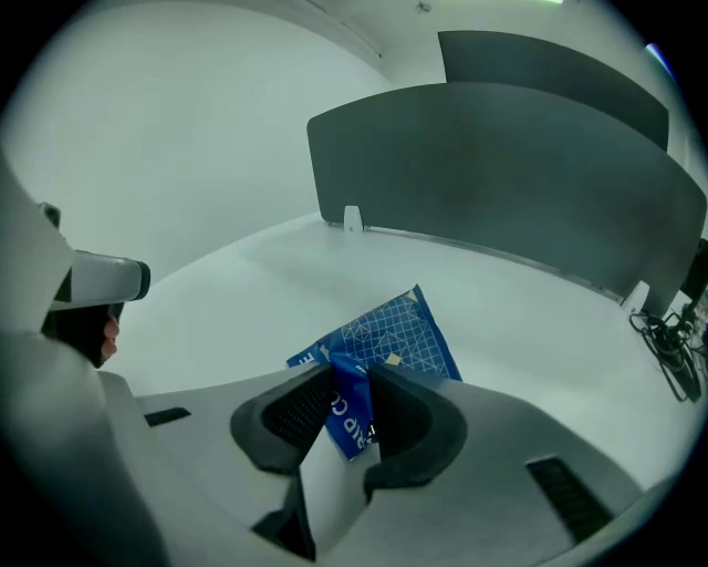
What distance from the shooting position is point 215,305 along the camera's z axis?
18.2 cm

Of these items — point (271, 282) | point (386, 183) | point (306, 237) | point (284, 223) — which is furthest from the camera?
point (284, 223)

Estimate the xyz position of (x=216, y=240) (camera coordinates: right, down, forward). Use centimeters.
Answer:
(-49.6, -14.0, 50.0)

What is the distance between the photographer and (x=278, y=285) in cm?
20.8

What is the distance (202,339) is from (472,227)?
379mm

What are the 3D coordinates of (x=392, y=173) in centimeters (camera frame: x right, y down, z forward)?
(6.5, -17.7, 24.7)

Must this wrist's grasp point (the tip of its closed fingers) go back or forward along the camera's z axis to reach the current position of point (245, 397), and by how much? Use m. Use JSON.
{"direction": "back", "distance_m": 0.053}

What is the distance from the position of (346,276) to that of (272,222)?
541mm

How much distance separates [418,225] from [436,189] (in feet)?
0.22

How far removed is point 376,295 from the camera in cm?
17.7

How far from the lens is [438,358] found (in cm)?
10.1

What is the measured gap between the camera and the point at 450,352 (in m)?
0.11

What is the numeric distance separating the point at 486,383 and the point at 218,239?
0.75m

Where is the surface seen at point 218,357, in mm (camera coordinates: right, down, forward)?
(-122, 71, 120)

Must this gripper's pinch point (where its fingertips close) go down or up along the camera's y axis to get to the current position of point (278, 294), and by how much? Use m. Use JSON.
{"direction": "up", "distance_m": 0.035}

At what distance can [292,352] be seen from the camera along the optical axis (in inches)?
4.92

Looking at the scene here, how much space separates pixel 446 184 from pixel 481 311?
0.610 ft

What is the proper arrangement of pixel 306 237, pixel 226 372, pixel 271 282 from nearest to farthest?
pixel 226 372
pixel 271 282
pixel 306 237

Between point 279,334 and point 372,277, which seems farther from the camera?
point 372,277

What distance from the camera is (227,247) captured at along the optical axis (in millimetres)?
380

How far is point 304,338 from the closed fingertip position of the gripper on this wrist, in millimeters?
46

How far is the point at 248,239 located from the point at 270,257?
19.2cm

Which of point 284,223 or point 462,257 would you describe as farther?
point 284,223

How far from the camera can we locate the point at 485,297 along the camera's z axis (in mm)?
156

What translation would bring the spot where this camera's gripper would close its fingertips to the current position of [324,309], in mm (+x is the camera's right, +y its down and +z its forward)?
(-21, -23, 58)

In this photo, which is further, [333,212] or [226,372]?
[333,212]

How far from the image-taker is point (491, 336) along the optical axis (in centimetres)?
11.7
